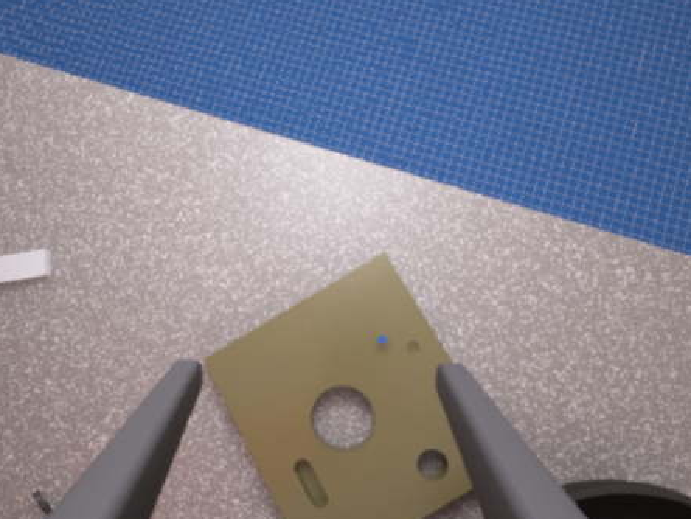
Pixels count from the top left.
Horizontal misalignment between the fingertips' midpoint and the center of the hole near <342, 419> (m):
0.05 meters
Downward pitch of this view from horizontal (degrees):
81 degrees
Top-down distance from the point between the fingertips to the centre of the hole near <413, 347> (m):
0.05 meters
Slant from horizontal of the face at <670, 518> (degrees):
53 degrees
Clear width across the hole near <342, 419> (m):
0.05 meters
